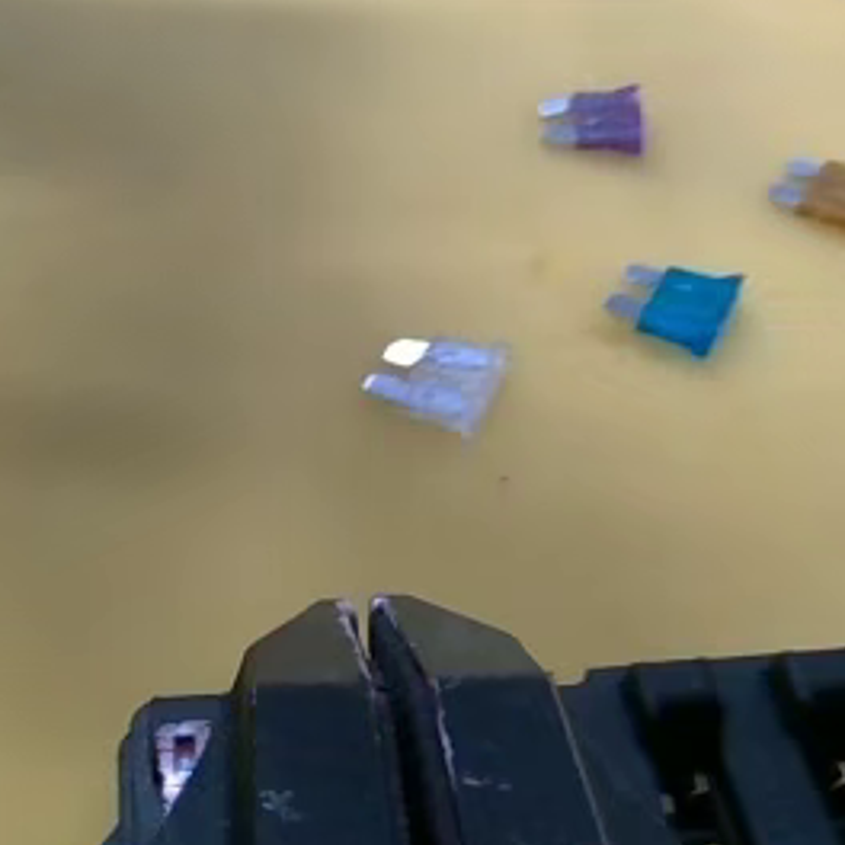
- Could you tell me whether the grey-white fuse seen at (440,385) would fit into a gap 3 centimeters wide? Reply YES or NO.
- YES
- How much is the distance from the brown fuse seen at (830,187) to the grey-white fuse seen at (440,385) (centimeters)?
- ~9.1 centimeters
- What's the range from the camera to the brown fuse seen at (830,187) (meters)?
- ~0.225 meters
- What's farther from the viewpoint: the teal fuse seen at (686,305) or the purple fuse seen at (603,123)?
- the purple fuse
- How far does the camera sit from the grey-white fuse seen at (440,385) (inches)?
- ~7.6 inches
